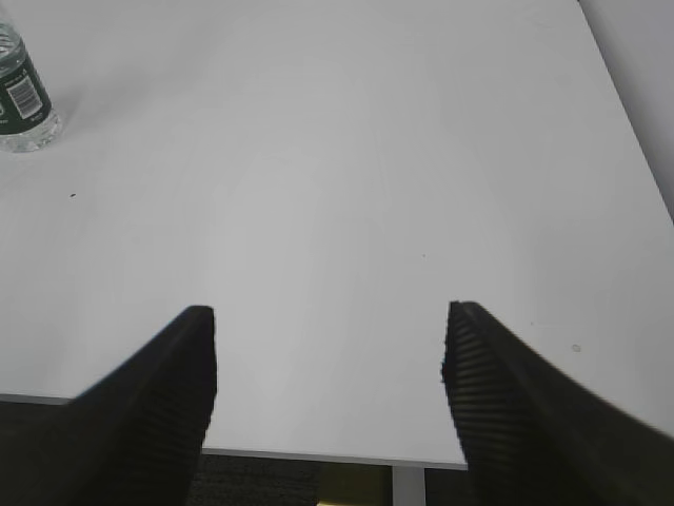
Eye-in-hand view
Estimate how much forward motion is left before the fingertips come level with the bottle. Tell me briefly. About 33.5 centimeters along the axis.
Test item: indicate whether the bottle is located left or right of the gripper. Tell me briefly. My answer: left.
